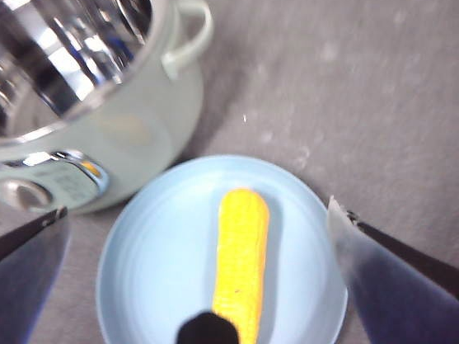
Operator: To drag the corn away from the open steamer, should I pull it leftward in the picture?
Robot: no
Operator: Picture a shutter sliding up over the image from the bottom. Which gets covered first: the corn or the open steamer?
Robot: the corn
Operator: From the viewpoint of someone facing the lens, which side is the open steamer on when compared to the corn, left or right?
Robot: right
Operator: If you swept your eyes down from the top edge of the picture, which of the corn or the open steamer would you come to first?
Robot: the open steamer
